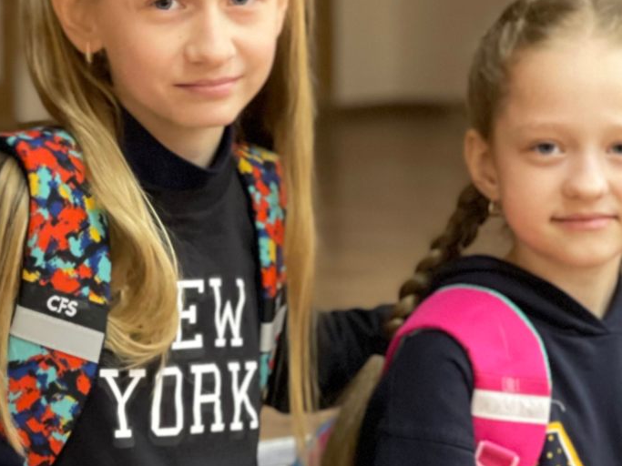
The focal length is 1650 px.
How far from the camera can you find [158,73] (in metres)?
1.63

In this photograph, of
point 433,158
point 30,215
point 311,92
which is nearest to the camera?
point 30,215

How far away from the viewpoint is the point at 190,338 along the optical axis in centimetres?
168

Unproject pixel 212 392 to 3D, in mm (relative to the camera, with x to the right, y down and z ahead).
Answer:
(-100, 163, 1680)

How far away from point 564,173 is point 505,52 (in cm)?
16

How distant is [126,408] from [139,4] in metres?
0.40

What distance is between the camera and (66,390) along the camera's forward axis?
1580 mm

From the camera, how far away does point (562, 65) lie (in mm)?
1784

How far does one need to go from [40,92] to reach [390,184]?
470 cm

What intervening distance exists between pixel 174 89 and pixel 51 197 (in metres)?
0.17

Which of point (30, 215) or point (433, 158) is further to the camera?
point (433, 158)

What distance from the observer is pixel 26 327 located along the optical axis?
1.56m

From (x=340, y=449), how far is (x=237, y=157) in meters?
0.34

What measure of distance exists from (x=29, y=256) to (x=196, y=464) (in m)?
0.28

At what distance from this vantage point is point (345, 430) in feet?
5.98

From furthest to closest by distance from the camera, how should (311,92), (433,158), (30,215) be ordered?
1. (433,158)
2. (311,92)
3. (30,215)

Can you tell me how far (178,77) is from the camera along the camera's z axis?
1628 millimetres

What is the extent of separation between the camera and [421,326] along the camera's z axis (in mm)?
1753

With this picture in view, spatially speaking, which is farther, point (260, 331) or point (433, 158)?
point (433, 158)

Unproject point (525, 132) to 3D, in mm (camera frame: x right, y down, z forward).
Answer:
(231, -109, 1796)

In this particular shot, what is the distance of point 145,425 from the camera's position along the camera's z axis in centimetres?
163

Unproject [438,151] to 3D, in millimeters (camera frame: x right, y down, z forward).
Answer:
(588, -377, 7659)
